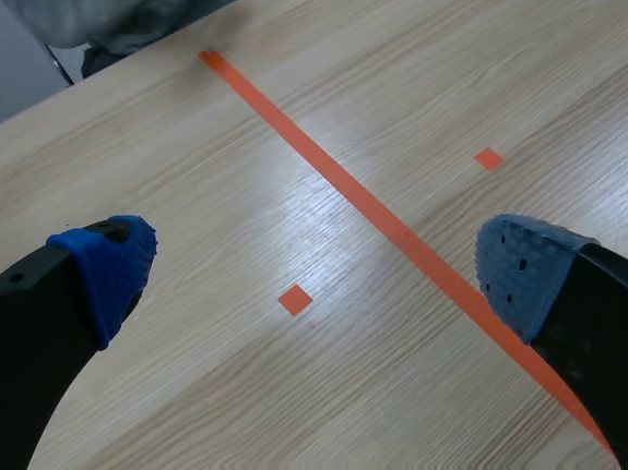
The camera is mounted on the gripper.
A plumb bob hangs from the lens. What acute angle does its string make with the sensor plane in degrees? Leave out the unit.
60
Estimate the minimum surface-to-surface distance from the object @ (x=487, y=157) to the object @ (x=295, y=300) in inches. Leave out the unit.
8
